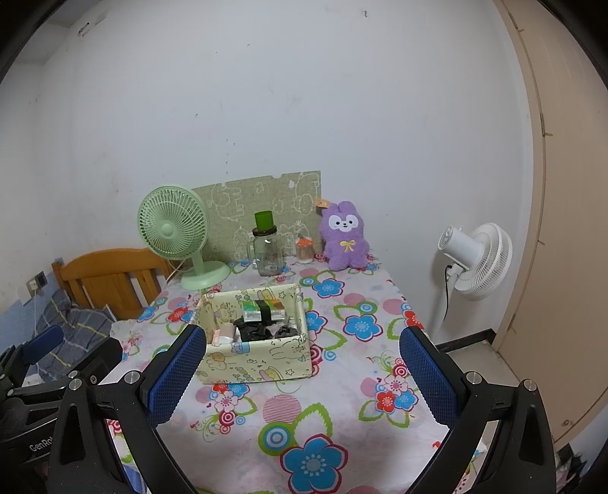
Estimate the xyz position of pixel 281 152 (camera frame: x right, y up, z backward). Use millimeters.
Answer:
(-66, 338, -677)

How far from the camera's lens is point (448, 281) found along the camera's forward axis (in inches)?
27.69

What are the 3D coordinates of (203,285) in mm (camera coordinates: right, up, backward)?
(-297, -75, -660)

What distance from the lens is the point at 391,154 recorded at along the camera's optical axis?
0.681 m

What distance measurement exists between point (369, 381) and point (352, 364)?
4.8cm

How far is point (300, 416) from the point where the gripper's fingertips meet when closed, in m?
0.242

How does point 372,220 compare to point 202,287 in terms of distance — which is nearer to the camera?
point 202,287

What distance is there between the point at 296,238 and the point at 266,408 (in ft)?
1.899

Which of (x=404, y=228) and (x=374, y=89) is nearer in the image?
(x=374, y=89)

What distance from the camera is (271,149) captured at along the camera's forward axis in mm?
673

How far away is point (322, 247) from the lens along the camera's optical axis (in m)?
0.811

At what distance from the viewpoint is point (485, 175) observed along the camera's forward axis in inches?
27.38

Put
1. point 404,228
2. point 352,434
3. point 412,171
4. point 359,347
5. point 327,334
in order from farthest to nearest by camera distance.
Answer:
point 404,228 → point 412,171 → point 327,334 → point 359,347 → point 352,434

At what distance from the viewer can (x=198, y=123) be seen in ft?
2.024

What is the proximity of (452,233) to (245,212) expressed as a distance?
68.4 cm

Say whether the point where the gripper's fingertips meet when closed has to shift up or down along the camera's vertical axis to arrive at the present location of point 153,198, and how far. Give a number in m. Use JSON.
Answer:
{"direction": "up", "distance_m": 0.197}

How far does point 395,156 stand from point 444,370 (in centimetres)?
77.2

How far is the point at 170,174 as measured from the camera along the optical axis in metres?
0.681

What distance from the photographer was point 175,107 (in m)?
0.581

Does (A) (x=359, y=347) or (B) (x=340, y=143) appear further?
(B) (x=340, y=143)

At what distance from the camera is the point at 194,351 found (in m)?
0.093

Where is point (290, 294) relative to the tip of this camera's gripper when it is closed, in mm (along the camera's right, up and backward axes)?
(-23, -29, -315)

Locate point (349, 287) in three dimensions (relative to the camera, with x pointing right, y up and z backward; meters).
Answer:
(0.122, -0.069, -0.590)

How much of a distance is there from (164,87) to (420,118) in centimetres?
89.6

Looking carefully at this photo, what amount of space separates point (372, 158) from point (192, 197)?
55.8 centimetres

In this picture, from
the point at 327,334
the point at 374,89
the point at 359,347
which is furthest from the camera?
the point at 374,89

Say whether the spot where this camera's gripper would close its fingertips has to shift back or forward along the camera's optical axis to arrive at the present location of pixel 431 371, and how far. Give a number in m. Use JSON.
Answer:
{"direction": "back", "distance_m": 0.055}
